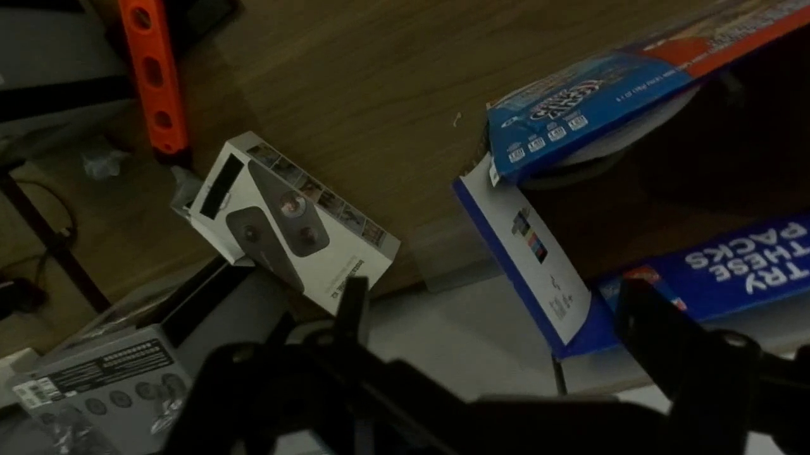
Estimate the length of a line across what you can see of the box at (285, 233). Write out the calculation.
True size: about 12.3 cm
Edges: (262, 265), (322, 184)
Size in pixels = sqrt((322 - 262)^2 + (265 - 184)^2) = 101 px
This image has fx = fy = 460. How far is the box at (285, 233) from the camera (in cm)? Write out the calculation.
Distance = focal length * true size / size in pixels = 460 * 12.3 / 101 = 56.0 cm
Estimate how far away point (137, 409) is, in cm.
48.2
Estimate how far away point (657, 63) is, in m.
0.30
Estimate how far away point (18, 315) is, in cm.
75.1
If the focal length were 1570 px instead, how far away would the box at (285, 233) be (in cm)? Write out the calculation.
Distance = focal length * true size / size in pixels = 1570 * 12.3 / 101 = 191.2 cm
